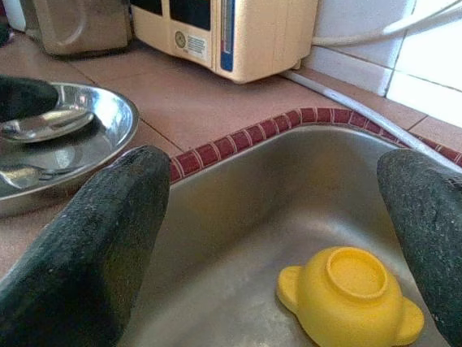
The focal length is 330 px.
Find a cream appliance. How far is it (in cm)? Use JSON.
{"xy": [237, 15], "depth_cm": 31.7}
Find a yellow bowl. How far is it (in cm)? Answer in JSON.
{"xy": [347, 301], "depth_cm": 28.7}
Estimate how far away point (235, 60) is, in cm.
34.0
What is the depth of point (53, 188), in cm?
18.6
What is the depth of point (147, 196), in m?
0.079
